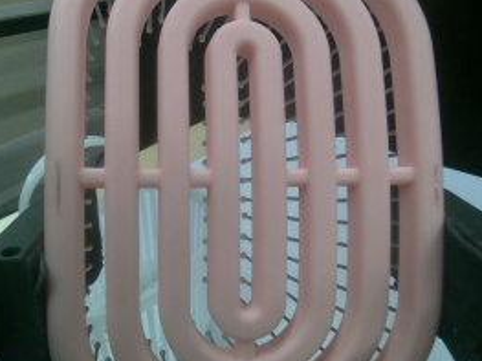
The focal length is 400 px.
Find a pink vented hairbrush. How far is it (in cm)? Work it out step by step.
Pixel: (264, 294)
Edge pixels: (46, 175), (440, 175)
Size in pixels = 440 - 46 = 394 px
Physical size ≈ 6.4 cm
Distance from the camera = focal length · physical size / size in pixels = 400 · 6.4 / 394 = 6.5 cm
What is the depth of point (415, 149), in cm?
6.6
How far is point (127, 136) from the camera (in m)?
0.061
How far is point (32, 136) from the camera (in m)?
1.500
